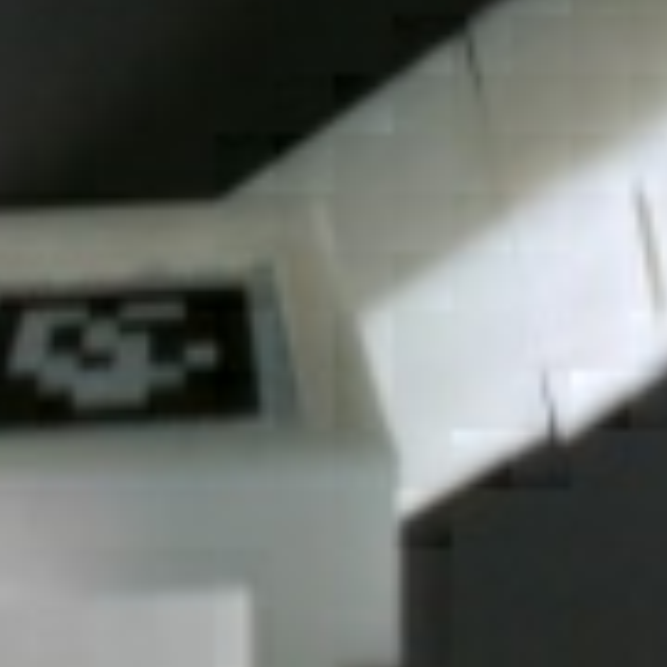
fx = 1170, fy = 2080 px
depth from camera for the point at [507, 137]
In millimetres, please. 161 mm
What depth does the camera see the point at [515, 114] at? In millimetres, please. 162 mm
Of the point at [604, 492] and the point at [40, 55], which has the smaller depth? the point at [40, 55]
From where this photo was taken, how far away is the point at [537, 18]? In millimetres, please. 170 mm
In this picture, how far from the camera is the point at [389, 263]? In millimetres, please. 158 mm
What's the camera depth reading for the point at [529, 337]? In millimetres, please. 158 mm
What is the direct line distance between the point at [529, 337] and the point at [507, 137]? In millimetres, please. 16 mm
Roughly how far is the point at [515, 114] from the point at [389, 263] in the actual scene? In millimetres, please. 21 mm
